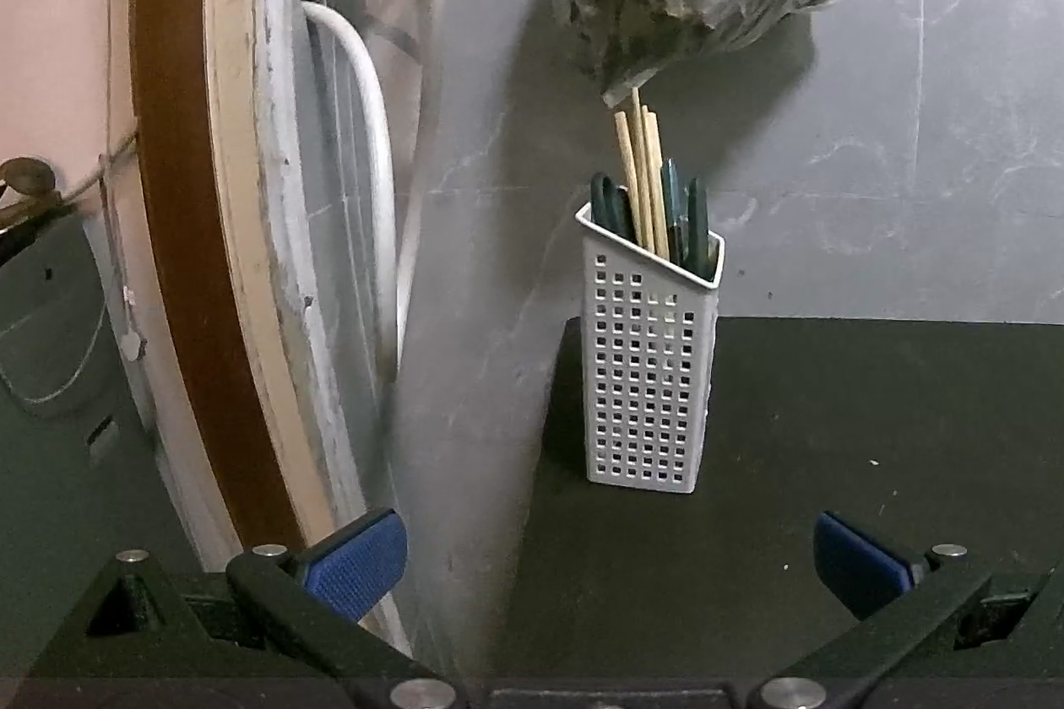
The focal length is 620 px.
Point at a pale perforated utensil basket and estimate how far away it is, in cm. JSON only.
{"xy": [651, 315], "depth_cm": 35.0}
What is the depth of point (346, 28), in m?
0.486
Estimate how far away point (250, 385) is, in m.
0.578
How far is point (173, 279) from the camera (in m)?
0.531
